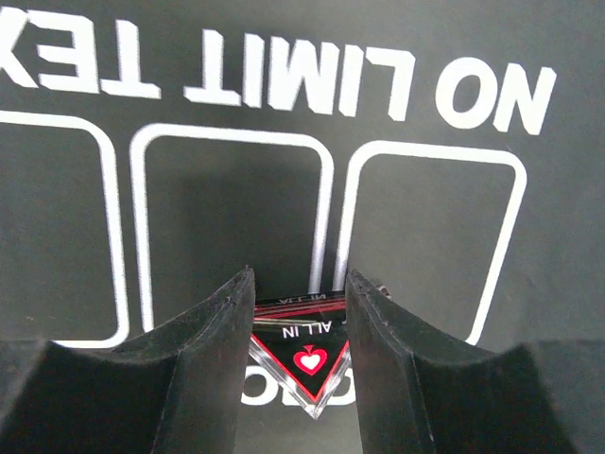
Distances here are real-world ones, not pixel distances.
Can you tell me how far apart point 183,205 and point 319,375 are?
0.092 metres

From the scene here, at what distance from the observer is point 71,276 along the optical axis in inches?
5.71

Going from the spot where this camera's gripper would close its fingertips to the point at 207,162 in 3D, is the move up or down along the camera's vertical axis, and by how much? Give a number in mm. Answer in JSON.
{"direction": "up", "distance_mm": 45}

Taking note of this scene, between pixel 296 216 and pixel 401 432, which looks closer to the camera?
pixel 401 432

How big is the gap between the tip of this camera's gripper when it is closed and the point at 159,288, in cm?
5.7

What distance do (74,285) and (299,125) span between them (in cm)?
10.9

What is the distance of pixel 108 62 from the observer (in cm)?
11.9

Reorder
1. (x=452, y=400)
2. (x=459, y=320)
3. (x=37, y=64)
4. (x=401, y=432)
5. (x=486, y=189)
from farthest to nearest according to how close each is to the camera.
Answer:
(x=459, y=320) > (x=486, y=189) > (x=37, y=64) > (x=401, y=432) > (x=452, y=400)

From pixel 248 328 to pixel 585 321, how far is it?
0.162 m

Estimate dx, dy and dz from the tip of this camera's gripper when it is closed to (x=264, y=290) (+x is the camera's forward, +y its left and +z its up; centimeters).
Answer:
(0.6, 1.5, -0.5)

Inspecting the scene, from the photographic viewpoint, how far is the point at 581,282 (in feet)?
0.553

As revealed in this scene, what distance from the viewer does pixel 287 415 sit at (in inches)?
7.12

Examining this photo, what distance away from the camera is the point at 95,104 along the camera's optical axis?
0.406 ft

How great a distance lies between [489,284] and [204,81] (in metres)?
0.143

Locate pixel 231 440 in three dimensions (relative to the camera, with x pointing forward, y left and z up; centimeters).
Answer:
(11.1, 2.2, -6.3)

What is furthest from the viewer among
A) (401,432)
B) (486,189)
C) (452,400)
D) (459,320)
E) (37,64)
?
(459,320)

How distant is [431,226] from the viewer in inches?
5.96

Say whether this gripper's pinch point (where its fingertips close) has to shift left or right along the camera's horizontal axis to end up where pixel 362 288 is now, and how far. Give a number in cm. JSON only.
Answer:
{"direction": "right", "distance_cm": 2.1}

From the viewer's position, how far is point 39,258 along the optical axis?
0.464ft

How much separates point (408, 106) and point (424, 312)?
0.294ft

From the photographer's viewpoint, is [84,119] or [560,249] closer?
[84,119]

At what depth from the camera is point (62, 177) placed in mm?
131

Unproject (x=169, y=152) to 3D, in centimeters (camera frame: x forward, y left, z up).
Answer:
(13.2, 4.8, 2.8)

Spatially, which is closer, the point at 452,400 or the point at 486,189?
the point at 452,400

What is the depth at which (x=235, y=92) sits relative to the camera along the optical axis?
127mm

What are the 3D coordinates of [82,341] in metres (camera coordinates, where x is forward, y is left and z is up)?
(0.156, 0.094, -0.047)
